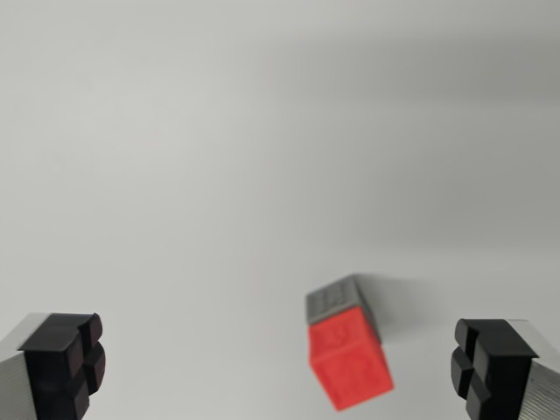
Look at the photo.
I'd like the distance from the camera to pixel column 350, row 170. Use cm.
Approx. 42.2 centimetres.
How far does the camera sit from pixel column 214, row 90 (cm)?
Approx. 40.5 centimetres.
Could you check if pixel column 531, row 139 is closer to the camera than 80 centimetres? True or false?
True.
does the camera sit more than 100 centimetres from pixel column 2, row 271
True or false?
False.
